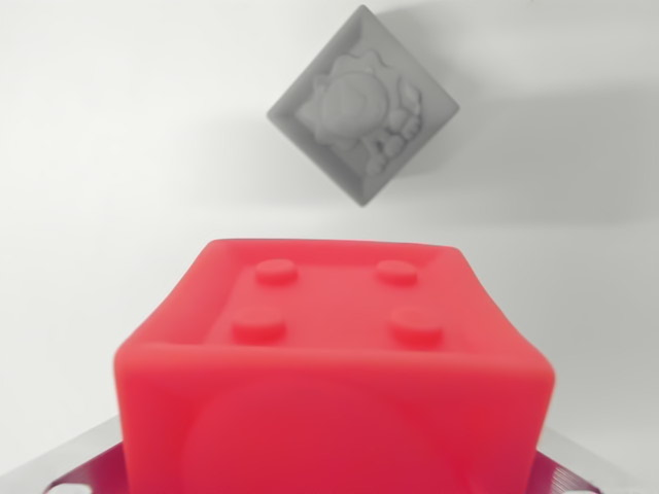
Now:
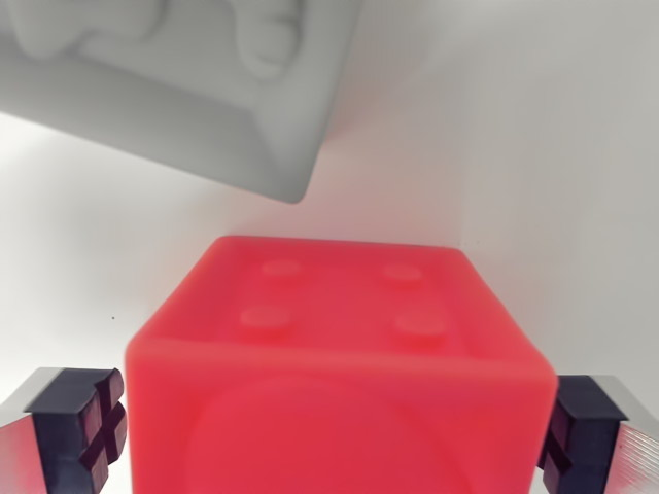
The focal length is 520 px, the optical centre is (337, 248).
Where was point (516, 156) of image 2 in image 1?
[430, 220]
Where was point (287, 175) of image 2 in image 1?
[364, 198]
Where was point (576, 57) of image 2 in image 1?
[465, 194]
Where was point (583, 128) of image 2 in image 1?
[458, 220]
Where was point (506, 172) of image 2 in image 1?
[424, 224]
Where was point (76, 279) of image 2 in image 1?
[240, 190]
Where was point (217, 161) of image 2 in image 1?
[348, 187]
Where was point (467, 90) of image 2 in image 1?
[423, 188]
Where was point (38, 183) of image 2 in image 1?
[247, 148]
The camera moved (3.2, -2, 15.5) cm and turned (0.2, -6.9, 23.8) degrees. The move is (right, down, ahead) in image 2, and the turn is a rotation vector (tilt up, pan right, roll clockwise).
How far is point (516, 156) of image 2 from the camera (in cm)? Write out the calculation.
In image 1: (430, 220)
Lens distortion: small
Without the rotation = (430, 220) rotated by (-0.2, 6.9, -23.8) degrees = (475, 172)
Disparity in x = 475 - 516 = -41 px
Pixels from centre = 475 - 337 = 138 px
Depth = (focal length * move right - pixels from centre * move ahead) / disparity = (520 * 3.2 - 138 * 15.5) / (-41) = (1664 - 2139) / (-41) = -475 / (-41) = 11.6 cm
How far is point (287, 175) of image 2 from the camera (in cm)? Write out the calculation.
In image 1: (364, 198)
Lens distortion: small
Without the rotation = (364, 198) rotated by (-0.2, 6.9, -23.8) degrees = (403, 180)
Disparity in x = 403 - 287 = 116 px
Pixels from centre = 403 - 337 = 66 px
Depth = (focal length * move right - pixels from centre * move ahead) / disparity = (520 * 3.2 - 66 * 15.5) / 116 = (1664 - 1023) / 116 = 641 / 116 = 5.5 cm
